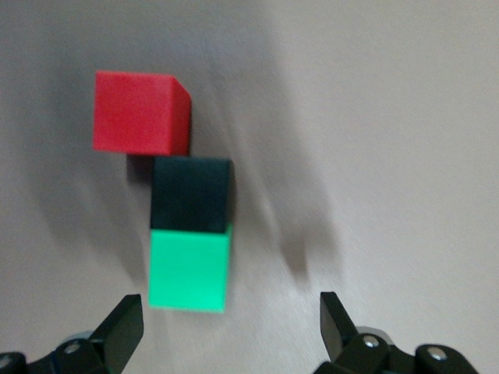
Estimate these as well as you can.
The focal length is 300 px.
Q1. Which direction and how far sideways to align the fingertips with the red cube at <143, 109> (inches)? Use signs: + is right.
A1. -1.3

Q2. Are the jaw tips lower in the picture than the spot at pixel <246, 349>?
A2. no

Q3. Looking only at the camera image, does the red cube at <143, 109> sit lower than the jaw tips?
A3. no

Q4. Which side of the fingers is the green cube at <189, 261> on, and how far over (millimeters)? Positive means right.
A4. -16

